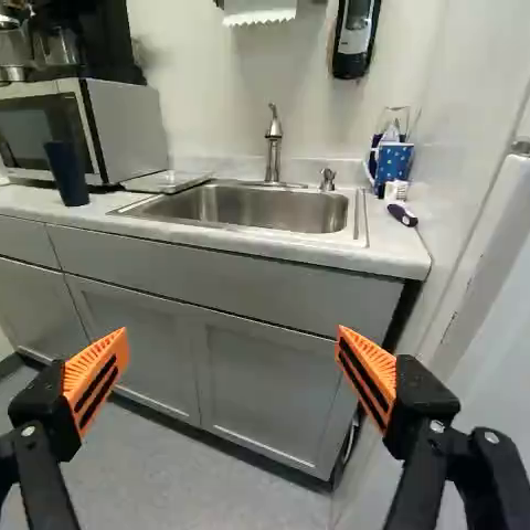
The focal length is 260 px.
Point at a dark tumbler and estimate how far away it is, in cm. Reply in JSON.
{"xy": [69, 176], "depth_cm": 68.5}
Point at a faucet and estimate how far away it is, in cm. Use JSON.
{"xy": [275, 133], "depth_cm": 85.7}
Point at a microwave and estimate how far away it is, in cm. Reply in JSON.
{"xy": [110, 122], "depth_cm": 82.4}
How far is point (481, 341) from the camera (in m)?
0.300
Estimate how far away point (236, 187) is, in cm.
90.8
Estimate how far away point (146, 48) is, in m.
0.956
